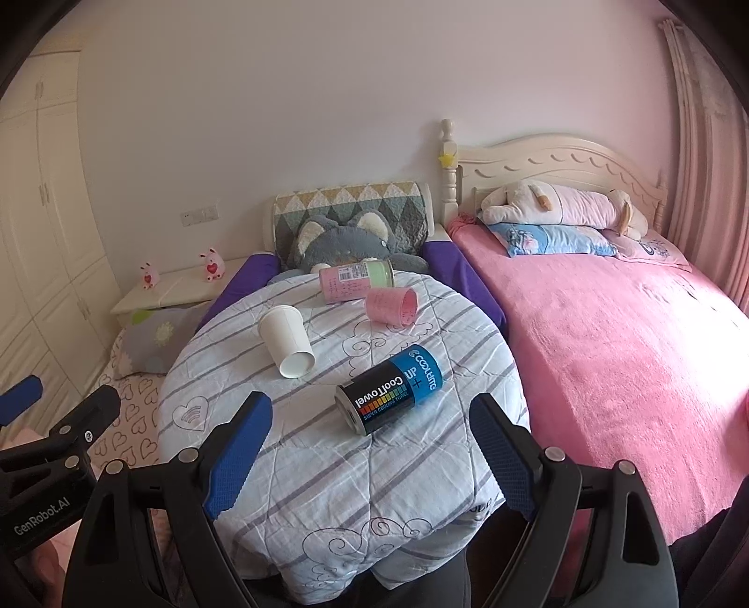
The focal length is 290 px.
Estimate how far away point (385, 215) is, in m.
1.17
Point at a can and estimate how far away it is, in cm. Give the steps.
Position in the image: (399, 383)
Opposite edges: (344, 415), (436, 364)
Size in pixels = √((436 - 344)² + (415 - 364)²) = 105 px
Physical size ≈ 11.7 cm
Depth = focal length × physical size / size in pixels = 290 × 11.7 / 105 = 32.3 cm
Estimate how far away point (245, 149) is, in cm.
115.7
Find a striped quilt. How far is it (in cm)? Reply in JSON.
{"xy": [331, 503], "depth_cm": 24.3}
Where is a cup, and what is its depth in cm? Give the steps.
Position in the image: (282, 326)
Opposite edges: (274, 306), (298, 377)
Size in pixels = √((298 - 274)² + (377 - 306)²) = 75 px
Physical size ≈ 11.0 cm
Depth = focal length × physical size / size in pixels = 290 × 11.0 / 75 = 42.5 cm
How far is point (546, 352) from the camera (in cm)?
59.8
